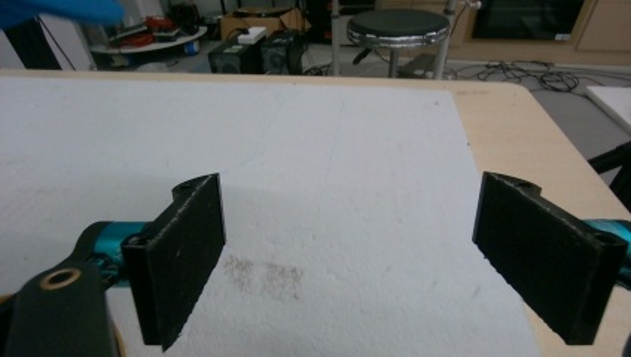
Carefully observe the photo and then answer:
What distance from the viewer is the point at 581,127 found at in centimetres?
154.6

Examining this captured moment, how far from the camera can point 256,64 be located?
1.694 metres

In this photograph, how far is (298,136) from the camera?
321mm

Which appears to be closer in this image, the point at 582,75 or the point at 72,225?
the point at 72,225

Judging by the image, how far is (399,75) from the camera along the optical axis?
2.103 meters

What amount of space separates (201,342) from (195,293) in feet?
0.347

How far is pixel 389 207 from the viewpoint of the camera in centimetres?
23.5

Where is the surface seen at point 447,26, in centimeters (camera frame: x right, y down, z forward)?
(39.4, -45.5, 96.3)

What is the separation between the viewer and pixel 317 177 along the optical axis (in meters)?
0.267

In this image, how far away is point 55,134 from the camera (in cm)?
34.7

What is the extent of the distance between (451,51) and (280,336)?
2.615 metres

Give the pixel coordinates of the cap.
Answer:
[60,11]

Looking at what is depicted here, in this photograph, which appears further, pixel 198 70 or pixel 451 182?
pixel 198 70

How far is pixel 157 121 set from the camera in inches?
14.24

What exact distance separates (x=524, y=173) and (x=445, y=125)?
0.084m

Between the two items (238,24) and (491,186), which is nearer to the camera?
(491,186)

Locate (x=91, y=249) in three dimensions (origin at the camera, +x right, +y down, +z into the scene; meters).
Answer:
(-0.049, 0.016, 0.071)

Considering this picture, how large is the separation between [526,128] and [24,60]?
62.03 inches
